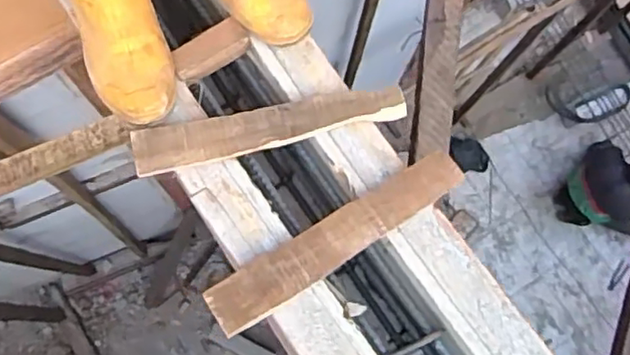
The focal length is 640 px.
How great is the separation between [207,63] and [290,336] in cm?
34.9

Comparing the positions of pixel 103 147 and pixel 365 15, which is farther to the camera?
pixel 365 15

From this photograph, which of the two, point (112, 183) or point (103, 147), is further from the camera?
point (112, 183)

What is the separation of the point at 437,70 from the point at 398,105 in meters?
0.43

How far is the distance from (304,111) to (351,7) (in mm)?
1435

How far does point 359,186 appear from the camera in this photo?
30.87 inches

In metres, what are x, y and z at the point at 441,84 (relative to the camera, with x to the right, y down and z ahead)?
(0.228, -0.170, 1.194)

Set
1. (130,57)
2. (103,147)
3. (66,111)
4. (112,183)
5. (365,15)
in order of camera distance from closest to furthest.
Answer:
(130,57) < (103,147) < (66,111) < (365,15) < (112,183)

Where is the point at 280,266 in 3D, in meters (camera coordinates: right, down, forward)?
(-0.040, 0.102, 0.736)

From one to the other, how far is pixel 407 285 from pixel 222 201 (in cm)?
24.8

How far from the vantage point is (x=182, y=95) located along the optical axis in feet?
2.61

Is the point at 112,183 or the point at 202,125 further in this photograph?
the point at 112,183

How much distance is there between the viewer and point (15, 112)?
1690mm

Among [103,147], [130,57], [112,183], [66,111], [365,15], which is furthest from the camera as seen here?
[112,183]

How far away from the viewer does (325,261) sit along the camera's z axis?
748mm

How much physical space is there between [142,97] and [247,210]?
183 mm

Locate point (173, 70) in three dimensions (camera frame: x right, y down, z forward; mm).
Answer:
(-174, -132, 776)

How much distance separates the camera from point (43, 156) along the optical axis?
3.633ft

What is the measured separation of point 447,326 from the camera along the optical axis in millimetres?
768

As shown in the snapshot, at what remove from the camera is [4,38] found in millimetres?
1098

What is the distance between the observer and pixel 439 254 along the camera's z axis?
781mm

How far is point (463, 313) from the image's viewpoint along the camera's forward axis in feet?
2.51

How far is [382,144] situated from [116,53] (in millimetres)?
341
